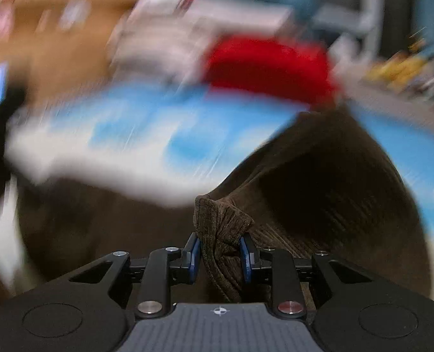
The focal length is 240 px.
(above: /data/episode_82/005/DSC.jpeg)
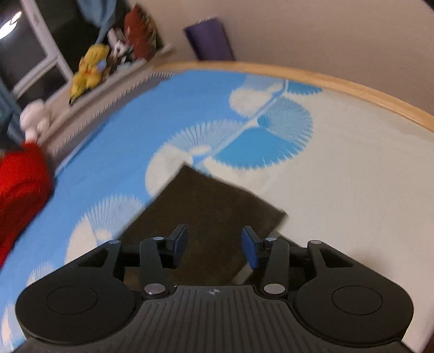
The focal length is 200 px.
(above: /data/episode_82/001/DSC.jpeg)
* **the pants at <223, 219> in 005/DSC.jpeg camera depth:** 134 mm
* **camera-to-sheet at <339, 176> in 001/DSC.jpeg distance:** 286 mm
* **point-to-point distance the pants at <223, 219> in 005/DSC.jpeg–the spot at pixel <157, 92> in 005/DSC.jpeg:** 1056 mm
